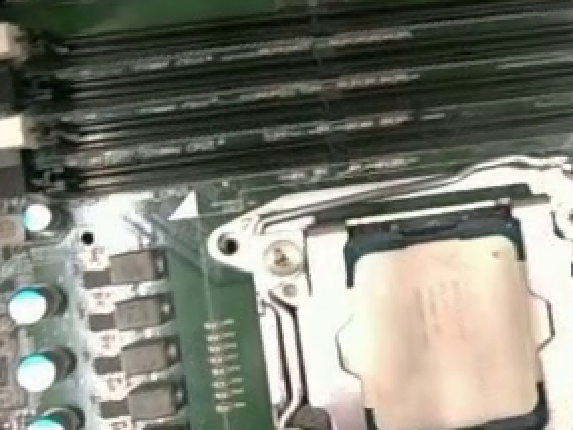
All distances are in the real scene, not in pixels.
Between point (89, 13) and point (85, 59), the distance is 12 millimeters.
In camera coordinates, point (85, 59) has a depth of 193 millimeters.
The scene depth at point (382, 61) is 190 millimeters.
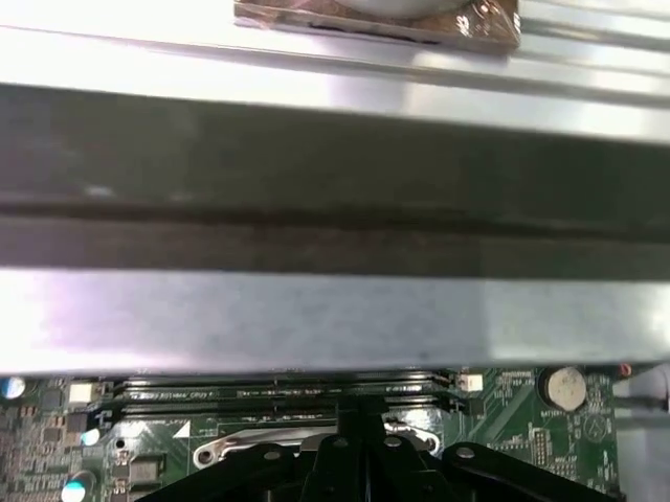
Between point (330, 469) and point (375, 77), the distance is 194 millimeters.
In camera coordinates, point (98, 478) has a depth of 156 millimeters.
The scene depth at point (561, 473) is 190 millimeters.
